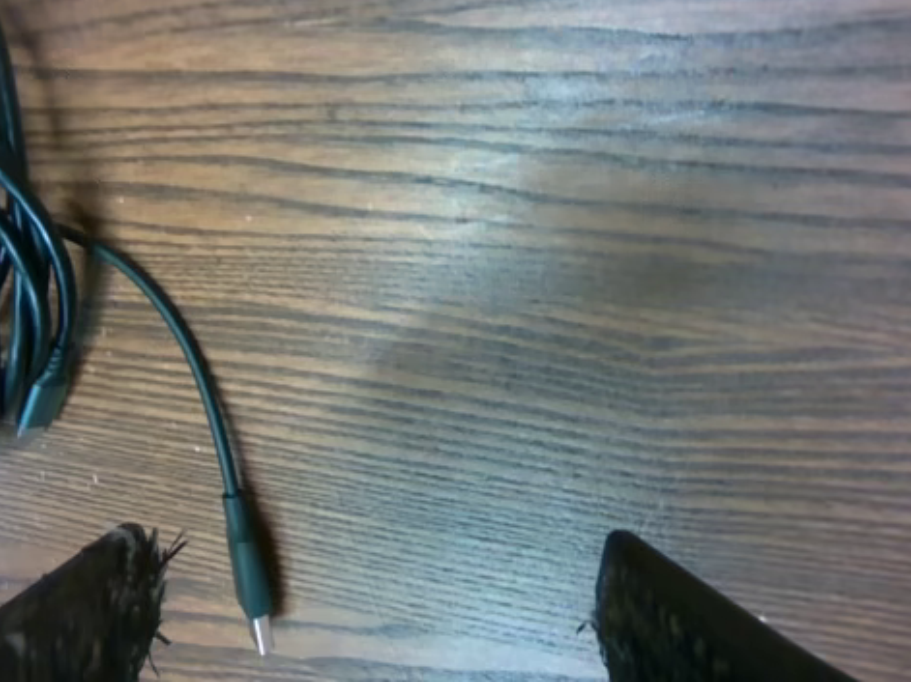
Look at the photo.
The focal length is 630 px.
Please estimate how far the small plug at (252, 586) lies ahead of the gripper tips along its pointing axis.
That'd be 0.069 metres.

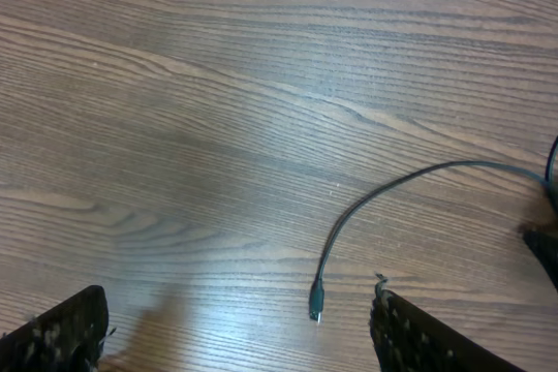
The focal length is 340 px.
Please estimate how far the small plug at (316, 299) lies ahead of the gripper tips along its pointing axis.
That'd be 0.213 metres.

